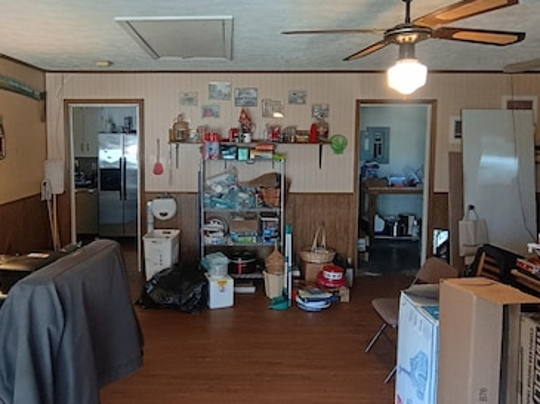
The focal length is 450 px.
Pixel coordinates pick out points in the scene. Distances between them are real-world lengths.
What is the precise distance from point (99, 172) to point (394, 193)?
4139mm

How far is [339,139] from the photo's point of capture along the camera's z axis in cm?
506

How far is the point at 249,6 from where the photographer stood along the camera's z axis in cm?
250

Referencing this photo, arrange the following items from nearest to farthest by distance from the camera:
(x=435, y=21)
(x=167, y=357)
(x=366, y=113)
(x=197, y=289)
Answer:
(x=435, y=21), (x=167, y=357), (x=197, y=289), (x=366, y=113)

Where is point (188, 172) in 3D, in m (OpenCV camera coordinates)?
(-0.94, -0.34, 4.98)

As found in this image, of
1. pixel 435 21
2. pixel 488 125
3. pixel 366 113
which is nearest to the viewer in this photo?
pixel 435 21

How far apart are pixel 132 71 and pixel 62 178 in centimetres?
144

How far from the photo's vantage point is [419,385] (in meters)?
2.47

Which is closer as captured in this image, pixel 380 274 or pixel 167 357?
pixel 167 357

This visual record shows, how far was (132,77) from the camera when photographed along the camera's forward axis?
475cm

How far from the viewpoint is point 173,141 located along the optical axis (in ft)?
15.8

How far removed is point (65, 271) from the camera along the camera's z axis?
1387 mm

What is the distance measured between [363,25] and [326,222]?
2.65 m

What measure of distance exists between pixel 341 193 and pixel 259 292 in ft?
4.75

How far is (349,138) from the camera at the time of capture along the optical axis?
202 inches

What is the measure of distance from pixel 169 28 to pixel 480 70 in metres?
3.72

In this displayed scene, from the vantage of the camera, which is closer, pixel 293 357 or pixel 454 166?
pixel 293 357

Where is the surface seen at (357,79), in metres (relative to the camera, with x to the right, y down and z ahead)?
(0.94, -1.37, 5.03)

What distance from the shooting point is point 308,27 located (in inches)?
117

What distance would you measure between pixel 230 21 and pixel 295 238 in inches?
118

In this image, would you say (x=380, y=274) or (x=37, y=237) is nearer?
(x=37, y=237)

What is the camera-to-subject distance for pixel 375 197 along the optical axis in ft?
22.6

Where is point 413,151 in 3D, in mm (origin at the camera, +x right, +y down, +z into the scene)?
(2054, -762, 6871)
